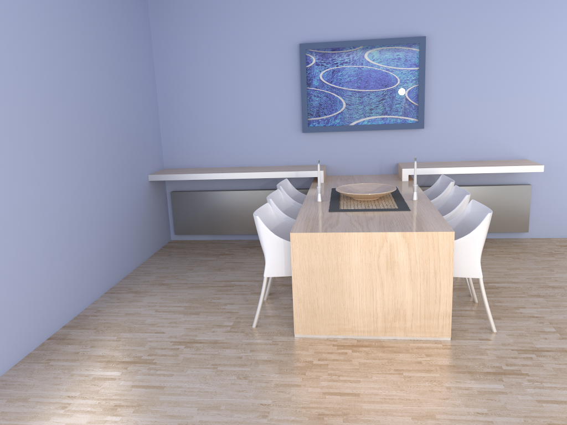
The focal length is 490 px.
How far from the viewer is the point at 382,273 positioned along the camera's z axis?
308cm

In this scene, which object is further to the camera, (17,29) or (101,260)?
(101,260)

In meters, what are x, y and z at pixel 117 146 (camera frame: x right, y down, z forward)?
(-1.50, -0.60, 4.45)

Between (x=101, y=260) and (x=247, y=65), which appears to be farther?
(x=247, y=65)

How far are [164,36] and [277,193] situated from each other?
2.33 m

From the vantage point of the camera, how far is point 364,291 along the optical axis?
313 centimetres

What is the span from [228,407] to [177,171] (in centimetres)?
320

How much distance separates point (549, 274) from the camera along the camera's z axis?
4171mm

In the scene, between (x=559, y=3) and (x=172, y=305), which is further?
(x=559, y=3)

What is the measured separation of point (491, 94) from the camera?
16.2ft

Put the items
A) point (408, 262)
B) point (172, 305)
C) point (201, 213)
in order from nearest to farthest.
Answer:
point (408, 262)
point (172, 305)
point (201, 213)

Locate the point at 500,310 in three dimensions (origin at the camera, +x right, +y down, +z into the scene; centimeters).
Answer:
(155, 70, 352)

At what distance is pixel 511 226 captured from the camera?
513cm

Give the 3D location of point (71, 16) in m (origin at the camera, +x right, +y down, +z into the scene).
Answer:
(-1.61, -1.49, 3.73)

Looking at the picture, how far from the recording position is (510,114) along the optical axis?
16.3 feet

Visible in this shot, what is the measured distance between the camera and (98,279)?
4.09 m

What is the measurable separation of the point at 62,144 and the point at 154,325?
1484 millimetres

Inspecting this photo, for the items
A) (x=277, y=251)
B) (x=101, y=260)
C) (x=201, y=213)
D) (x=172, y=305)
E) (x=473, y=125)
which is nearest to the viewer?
(x=277, y=251)

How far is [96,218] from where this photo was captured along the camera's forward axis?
160 inches

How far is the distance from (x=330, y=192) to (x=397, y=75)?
153 cm

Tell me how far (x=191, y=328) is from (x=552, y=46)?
168 inches

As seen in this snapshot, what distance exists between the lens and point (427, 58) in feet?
16.2

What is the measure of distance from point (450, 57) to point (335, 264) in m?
2.93
